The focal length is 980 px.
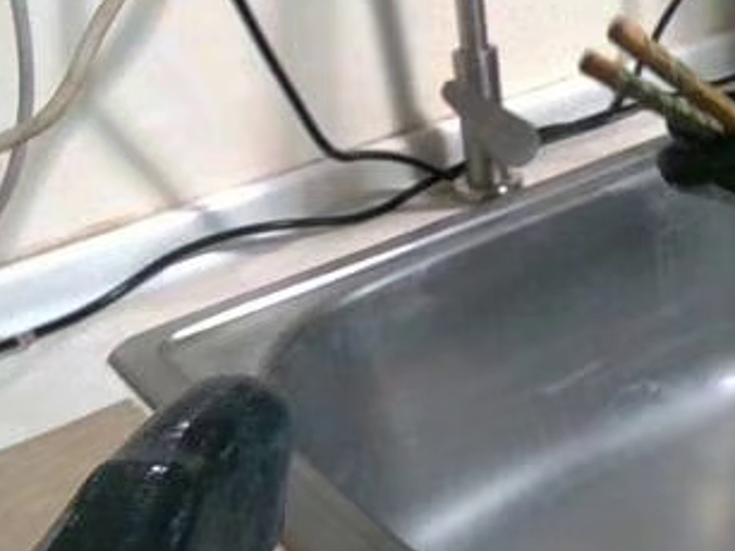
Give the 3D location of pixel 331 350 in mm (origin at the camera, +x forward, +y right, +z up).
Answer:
(505, -17, -39)

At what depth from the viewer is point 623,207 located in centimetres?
61.0

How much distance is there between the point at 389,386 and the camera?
21.30 inches

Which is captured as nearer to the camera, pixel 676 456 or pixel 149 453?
pixel 149 453

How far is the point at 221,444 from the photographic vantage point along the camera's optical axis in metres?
0.09

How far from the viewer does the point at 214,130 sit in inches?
22.74

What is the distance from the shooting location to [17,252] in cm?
53.9

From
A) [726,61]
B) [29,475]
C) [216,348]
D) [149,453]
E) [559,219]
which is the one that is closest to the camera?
[149,453]

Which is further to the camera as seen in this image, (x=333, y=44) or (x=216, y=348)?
(x=333, y=44)

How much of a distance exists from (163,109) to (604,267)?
282mm

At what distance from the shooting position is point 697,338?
660mm

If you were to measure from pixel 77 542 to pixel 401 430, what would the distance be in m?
0.49

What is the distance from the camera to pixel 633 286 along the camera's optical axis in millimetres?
626

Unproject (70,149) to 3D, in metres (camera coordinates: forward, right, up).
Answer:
(0.538, -0.157, 0.066)

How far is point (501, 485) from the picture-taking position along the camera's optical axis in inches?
23.34

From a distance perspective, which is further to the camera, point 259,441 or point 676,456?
point 676,456

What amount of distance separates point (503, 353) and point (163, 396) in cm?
22.8

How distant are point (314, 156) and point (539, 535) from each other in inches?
10.67

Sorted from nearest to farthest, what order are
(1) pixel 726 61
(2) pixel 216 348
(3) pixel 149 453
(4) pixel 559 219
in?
1. (3) pixel 149 453
2. (2) pixel 216 348
3. (4) pixel 559 219
4. (1) pixel 726 61

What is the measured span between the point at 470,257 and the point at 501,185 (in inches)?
2.68

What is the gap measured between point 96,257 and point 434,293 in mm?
188

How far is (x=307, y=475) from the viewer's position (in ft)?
1.18

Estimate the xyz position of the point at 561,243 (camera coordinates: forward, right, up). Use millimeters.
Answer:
(594, 120, 20)
